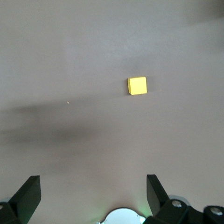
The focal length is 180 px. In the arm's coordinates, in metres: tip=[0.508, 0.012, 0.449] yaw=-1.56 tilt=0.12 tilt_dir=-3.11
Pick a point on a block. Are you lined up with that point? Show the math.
Block: at (136, 86)
Spot straight below the gripper: (100, 99)
Offset right in the image ≈ 0.112 m
Offset up in the image ≈ 0.048 m
Image right, in the arm's axes = (cos(yaw), sin(yaw)) = (cos(-1.56), sin(-1.56)) = (0.011, -1.000)
Image up, in the arm's axes = (-sin(yaw), cos(yaw)) = (1.000, 0.011)
Move = offset right · image right + offset up · image up = 0.112 · (0.011, -1.000) + 0.048 · (1.000, 0.011) = (0.049, -0.111) m
Target = tip + move = (0.508, 0.012) + (0.049, -0.111) = (0.557, -0.099) m
Distance to move = √(0.049² + (-0.111)²) = 0.121 m
Lined up (within 0.02 m)? 0.121 ≥ 0.02, so no
